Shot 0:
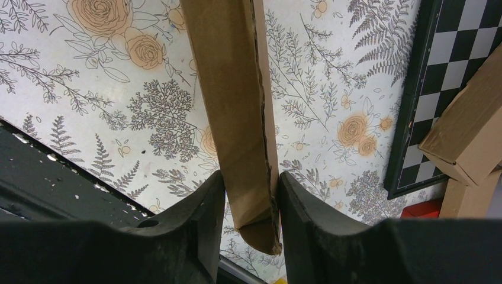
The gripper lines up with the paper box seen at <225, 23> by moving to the left.
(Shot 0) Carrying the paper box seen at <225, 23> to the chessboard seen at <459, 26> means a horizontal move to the right in the frame.
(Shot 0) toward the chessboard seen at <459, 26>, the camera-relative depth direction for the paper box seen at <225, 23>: farther
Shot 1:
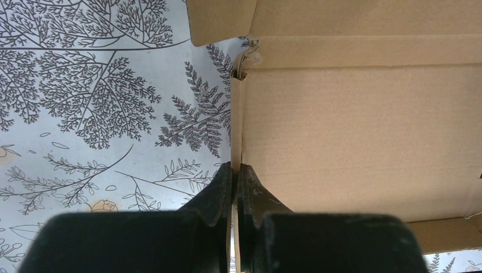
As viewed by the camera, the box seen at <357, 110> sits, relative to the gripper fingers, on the right.
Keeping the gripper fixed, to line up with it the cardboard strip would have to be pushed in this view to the left.
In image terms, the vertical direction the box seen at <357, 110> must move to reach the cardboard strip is up.
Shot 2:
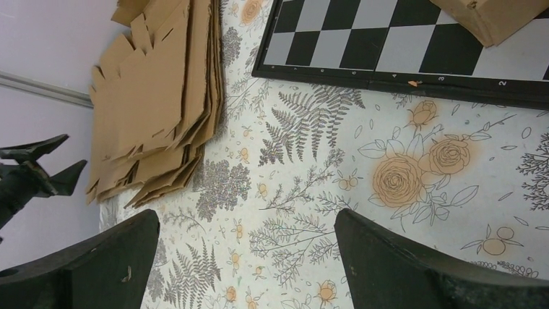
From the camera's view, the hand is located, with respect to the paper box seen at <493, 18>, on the left.
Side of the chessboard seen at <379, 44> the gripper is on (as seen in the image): left
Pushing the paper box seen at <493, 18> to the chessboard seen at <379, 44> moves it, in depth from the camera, farther
